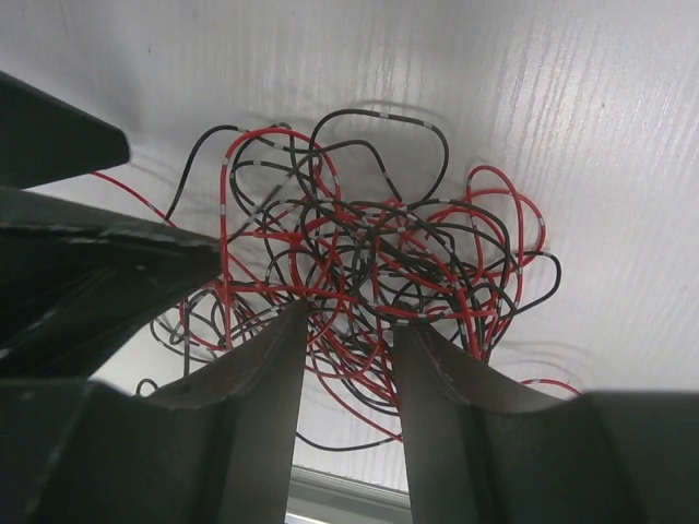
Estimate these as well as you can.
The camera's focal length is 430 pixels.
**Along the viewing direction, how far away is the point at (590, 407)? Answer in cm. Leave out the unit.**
3.3

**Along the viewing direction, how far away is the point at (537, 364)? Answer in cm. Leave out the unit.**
18.0

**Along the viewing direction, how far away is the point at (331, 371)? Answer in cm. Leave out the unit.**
20.3

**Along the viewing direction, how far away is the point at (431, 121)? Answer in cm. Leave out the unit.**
15.1

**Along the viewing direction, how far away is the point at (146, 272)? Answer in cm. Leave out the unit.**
12.5

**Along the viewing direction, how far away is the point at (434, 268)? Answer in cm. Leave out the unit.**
16.2

